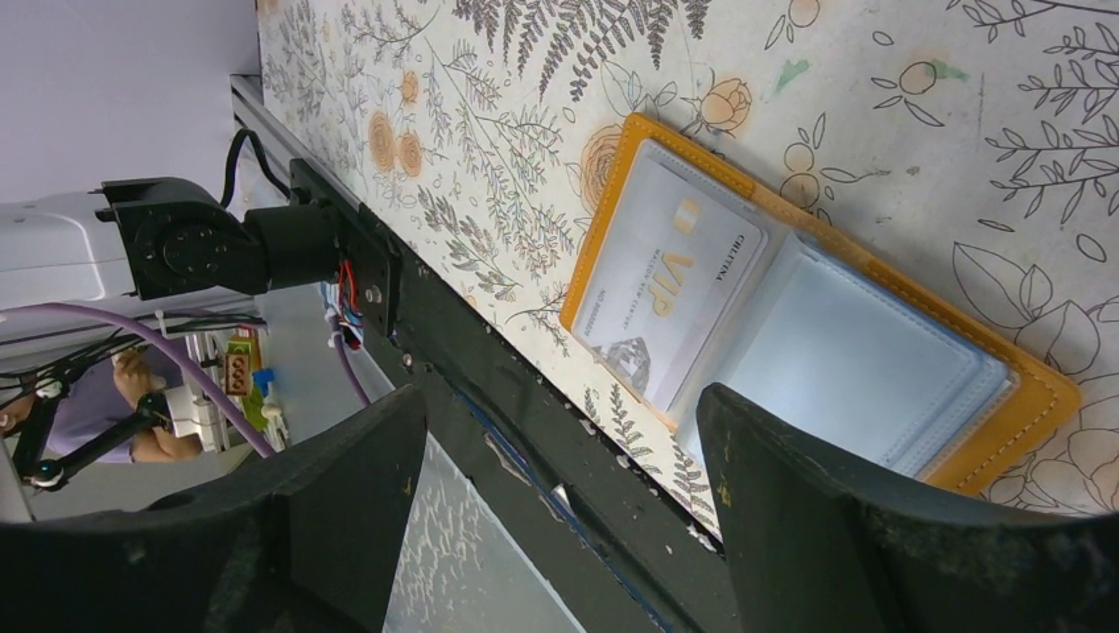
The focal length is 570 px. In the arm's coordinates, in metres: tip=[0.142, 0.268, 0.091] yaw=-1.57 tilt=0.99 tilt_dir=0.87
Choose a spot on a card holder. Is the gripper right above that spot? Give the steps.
Card holder: pixel (907, 385)
Going straight down, the gripper lands at: (726, 332)
Offset right in the picture ≈ 0.057 m
Offset up in the picture ≈ -0.001 m
Picture right, in the arm's axes = (cos(yaw), sin(yaw)) = (cos(-1.57), sin(-1.57)) = (0.001, -1.000)
Picture up, in the arm's axes = (-sin(yaw), cos(yaw)) = (1.000, 0.001)
Move = offset right × picture right + offset up × picture up = 0.057 × (0.001, -1.000) + (-0.001) × (1.000, 0.001) = (-0.001, -0.057) m
Goal = tip + move = (0.142, 0.268) + (-0.001, -0.057) = (0.141, 0.211) m
Length of the move = √((-0.001)² + (-0.057)²) = 0.057 m
Lined up (within 0.02 m)? 0.057 ≥ 0.02, so no
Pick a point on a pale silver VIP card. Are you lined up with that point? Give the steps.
Pale silver VIP card: pixel (685, 243)
Going straight down, the gripper lands at: (726, 332)
Offset right in the picture ≈ -0.019 m
Offset up in the picture ≈ 0.028 m
Picture right, in the arm's axes = (cos(yaw), sin(yaw)) = (cos(-1.57), sin(-1.57)) = (0.001, -1.000)
Picture up, in the arm's axes = (-sin(yaw), cos(yaw)) = (1.000, 0.001)
Move = offset right × picture right + offset up × picture up = -0.019 × (0.001, -1.000) + 0.028 × (1.000, 0.001) = (0.028, 0.019) m
Goal = tip + move = (0.142, 0.268) + (0.028, 0.019) = (0.170, 0.287) m
Length of the move = √(0.028² + 0.019²) = 0.034 m
Lined up (within 0.02 m)? 0.034 ≥ 0.02, so no
